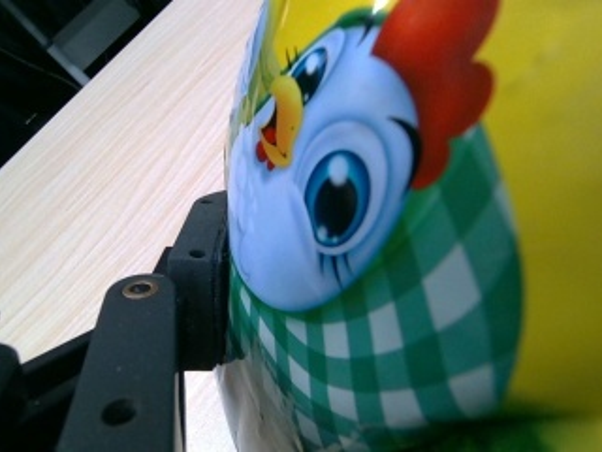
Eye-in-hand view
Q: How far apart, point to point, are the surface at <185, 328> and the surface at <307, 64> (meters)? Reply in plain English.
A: Straight-line distance, the surface at <185, 328> to the surface at <307, 64>: 0.059 meters.
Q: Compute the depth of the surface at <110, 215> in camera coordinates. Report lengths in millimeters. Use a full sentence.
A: Measured from the camera, the surface at <110, 215> is 310 millimeters away.
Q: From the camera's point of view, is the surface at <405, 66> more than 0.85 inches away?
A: Yes.
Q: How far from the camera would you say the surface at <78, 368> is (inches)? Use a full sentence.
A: The surface at <78, 368> has a depth from the camera of 3.0 inches.
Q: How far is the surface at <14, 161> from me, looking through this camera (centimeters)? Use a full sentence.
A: From where the picture was taken, the surface at <14, 161> is about 43.5 centimeters away.
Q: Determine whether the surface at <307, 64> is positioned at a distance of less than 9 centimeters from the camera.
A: Yes.
